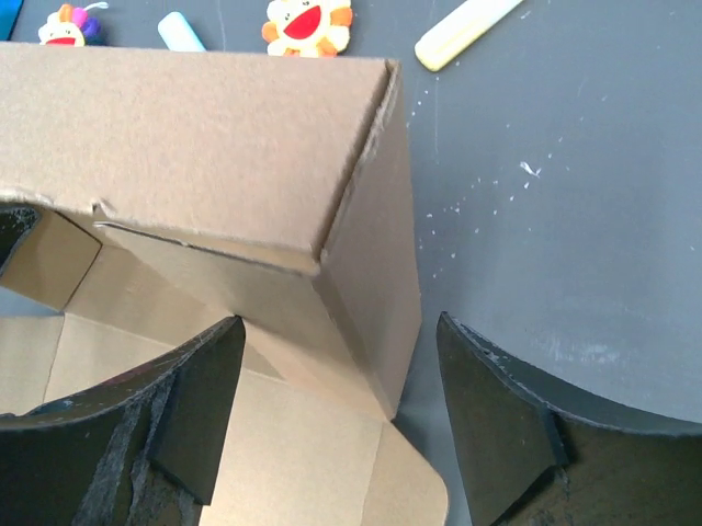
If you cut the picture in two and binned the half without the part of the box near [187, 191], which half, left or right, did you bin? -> right
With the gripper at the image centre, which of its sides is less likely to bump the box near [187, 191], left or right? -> right
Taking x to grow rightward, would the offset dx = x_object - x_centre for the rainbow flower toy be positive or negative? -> negative
